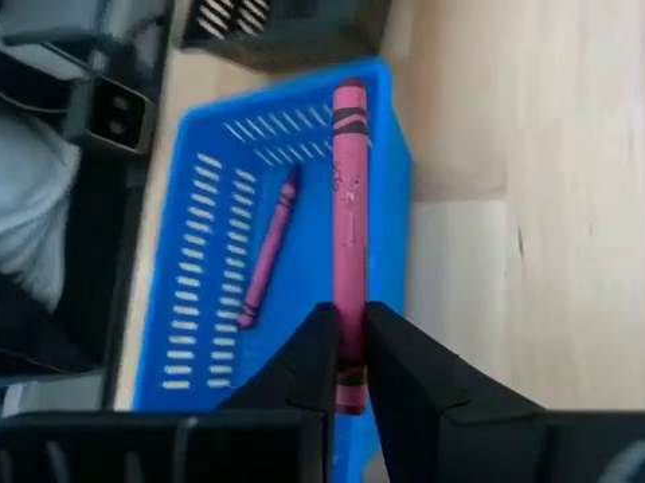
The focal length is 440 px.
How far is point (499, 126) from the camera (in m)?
0.18
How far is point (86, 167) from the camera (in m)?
0.36
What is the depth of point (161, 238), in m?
0.20
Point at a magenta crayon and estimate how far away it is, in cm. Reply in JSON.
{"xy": [270, 247], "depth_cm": 22.3}
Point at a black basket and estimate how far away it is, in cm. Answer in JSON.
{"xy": [270, 34], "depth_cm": 20.0}
